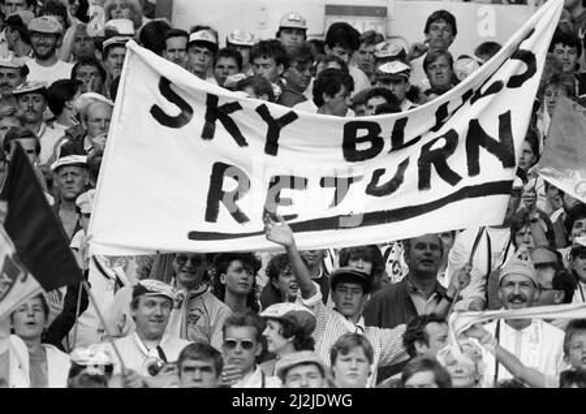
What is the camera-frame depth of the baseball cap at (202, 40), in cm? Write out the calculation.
Opposite edges: (188, 38), (218, 42)
Real span across the view ≈ 23.4 cm
Span in the image = √((218 - 188)² + (42 - 38)²) = 30 px
Focal length ≈ 2840 px
Depth = focal length · real span / span in the image = 2840 · 23.4 / 30 = 2215.2 cm
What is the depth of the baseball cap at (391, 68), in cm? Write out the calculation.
Opposite edges: (377, 66), (410, 69)
Real span across the view ≈ 25.7 cm
Span in the image = √((410 - 377)² + (69 - 66)²) = 33 px
Depth = focal length · real span / span in the image = 2840 · 25.7 / 33 = 2211.8 cm
